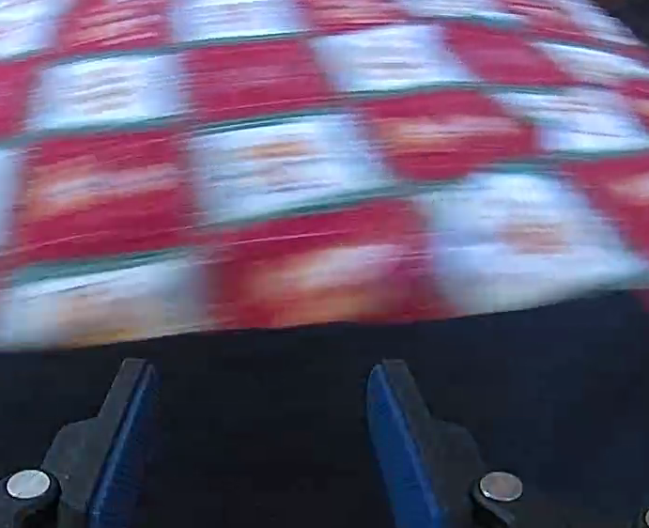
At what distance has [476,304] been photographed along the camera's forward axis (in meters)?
0.220

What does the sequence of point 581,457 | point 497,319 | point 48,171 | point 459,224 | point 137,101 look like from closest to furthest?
point 581,457 → point 497,319 → point 459,224 → point 48,171 → point 137,101

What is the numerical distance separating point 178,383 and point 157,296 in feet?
0.166

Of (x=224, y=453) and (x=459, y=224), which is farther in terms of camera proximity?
(x=459, y=224)

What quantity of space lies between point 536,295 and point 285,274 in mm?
103

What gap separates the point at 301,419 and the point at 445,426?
0.098m

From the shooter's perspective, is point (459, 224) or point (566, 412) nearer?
point (566, 412)

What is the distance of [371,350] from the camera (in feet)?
0.676

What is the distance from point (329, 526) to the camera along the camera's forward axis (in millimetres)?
161

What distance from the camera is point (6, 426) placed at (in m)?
0.185

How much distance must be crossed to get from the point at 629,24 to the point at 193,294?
2.112m

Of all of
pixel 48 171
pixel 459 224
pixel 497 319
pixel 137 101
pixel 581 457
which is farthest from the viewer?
pixel 137 101

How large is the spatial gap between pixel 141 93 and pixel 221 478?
25.9cm

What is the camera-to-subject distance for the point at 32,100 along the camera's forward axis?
325 mm

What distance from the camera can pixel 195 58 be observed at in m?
0.374

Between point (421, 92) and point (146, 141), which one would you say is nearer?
point (146, 141)

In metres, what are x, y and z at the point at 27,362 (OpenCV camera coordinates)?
(-0.117, 0.041, 0.206)

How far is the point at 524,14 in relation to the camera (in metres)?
0.478

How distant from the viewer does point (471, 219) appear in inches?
9.98

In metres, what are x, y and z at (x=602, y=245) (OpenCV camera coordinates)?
(0.127, -0.006, 0.241)

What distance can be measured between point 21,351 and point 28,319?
0.67 inches

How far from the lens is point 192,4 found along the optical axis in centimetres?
43.3

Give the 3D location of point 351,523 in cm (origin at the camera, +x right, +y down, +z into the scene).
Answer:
(1.0, 7.8, 16.1)
